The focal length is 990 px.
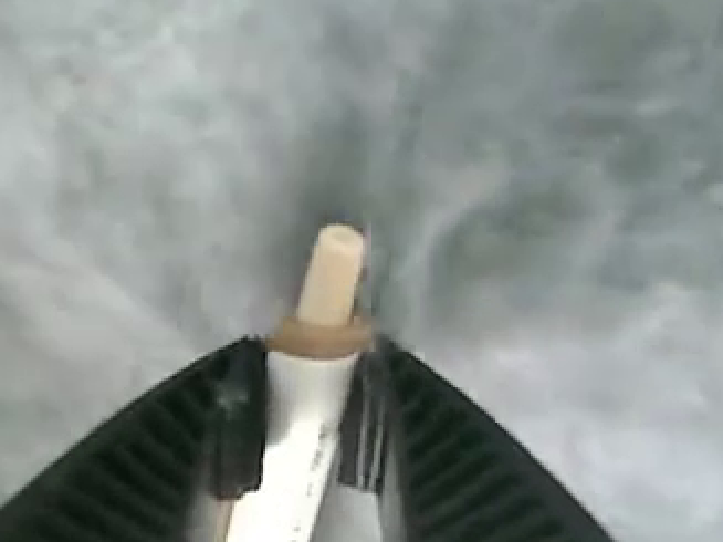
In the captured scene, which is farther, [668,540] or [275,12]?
[668,540]

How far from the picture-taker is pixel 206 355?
0.440 ft

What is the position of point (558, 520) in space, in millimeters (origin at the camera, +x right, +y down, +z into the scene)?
(19, 25, 100)

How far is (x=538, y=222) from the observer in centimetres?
12.2

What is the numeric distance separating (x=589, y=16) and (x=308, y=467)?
6.4 centimetres

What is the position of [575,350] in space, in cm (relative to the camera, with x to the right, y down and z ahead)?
(2.8, 1.1, 13.2)

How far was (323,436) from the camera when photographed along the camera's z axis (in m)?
0.126

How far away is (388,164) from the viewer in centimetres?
11.8

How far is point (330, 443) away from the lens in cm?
12.8

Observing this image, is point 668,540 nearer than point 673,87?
No

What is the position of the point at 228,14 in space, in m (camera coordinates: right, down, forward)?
(-0.015, -0.028, 0.108)

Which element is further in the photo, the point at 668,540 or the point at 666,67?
the point at 668,540

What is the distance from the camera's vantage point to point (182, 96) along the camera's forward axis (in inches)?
4.46

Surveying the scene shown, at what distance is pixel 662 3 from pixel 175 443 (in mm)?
71

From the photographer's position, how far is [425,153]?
0.117 metres

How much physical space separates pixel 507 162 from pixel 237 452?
46 millimetres

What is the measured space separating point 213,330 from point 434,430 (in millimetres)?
35

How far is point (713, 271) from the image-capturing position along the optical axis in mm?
125

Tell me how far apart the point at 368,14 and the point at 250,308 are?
0.138 feet

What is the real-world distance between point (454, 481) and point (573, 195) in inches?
1.47

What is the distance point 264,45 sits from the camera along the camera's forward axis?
11.0cm
